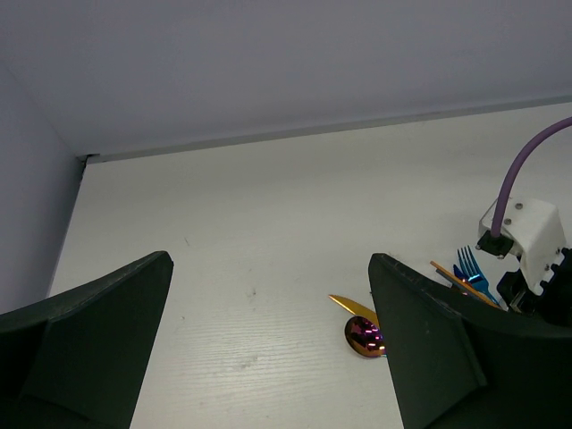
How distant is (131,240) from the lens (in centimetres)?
52.9

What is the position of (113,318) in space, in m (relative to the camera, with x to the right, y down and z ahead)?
(-0.048, 0.028, 0.100)

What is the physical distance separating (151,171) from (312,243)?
0.320 meters

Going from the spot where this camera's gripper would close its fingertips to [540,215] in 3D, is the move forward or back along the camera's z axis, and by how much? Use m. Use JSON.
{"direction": "forward", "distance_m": 0.129}

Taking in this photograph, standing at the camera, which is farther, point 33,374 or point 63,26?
point 63,26

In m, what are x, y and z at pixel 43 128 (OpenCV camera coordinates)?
(-0.408, -0.156, 0.589)

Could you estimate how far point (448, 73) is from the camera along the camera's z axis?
60.2 centimetres

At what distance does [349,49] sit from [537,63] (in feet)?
1.128

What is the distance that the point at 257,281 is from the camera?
47.0cm

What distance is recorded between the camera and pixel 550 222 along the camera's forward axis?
0.278 m

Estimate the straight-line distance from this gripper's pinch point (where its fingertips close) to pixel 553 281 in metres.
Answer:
0.274

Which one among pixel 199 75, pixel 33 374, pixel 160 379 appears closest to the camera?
pixel 33 374

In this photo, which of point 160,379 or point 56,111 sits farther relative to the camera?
point 56,111

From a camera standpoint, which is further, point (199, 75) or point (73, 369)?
point (199, 75)

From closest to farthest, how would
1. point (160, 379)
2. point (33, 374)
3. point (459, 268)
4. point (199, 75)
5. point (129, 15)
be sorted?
point (33, 374)
point (160, 379)
point (459, 268)
point (129, 15)
point (199, 75)

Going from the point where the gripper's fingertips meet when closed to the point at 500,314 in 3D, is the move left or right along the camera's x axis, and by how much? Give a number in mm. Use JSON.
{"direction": "right", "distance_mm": 57}

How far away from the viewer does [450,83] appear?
61.9 cm

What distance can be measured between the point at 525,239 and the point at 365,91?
42.2 cm

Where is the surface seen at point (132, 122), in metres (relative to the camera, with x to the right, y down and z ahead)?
(-0.269, -0.174, 0.624)

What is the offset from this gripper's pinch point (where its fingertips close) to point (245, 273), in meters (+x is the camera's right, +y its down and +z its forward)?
(-0.045, 0.057, 0.328)

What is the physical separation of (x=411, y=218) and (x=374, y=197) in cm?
6.3

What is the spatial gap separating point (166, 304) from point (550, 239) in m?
0.426

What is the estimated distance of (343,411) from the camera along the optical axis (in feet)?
1.215

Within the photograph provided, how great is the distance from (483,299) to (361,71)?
1.309ft

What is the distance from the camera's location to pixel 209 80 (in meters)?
0.573

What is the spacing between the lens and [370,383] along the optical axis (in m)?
0.383

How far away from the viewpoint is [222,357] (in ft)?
1.365
